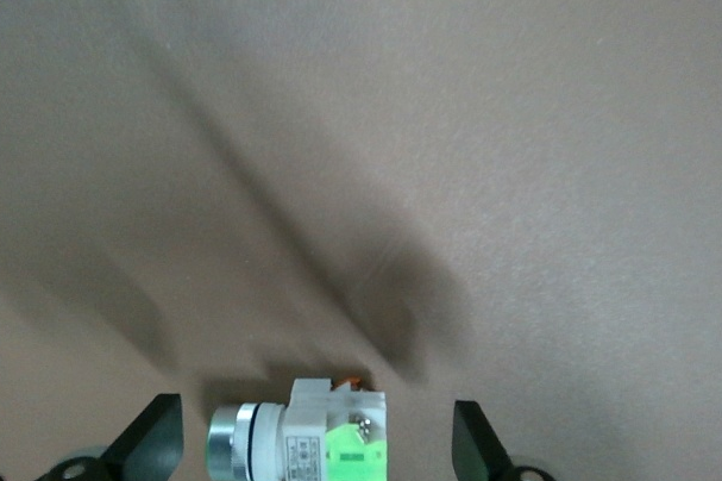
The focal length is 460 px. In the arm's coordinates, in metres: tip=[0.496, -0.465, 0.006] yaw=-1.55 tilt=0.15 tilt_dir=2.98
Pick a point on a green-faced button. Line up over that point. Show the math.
Green-faced button: at (320, 455)
Going straight down, the gripper lands at: (318, 426)
Error right in the image ≈ 0.002 m
Error up in the image ≈ 0.002 m
Image right, in the arm's axes = (cos(yaw), sin(yaw)) = (cos(-1.55), sin(-1.55)) = (0.021, -1.000)
Image up, in the arm's axes = (-sin(yaw), cos(yaw)) = (1.000, 0.021)
Move = error right * image right + error up * image up = 0.002 * (0.021, -1.000) + 0.002 * (1.000, 0.021) = (0.002, -0.002) m
New position = tip + move = (0.496, -0.465) + (0.002, -0.002) = (0.498, -0.467) m
Distance to move = sqrt(0.002^2 + (-0.002)^2) = 0.003 m
Lined up already (within 0.02 m)? 0.003 < 0.02, so yes
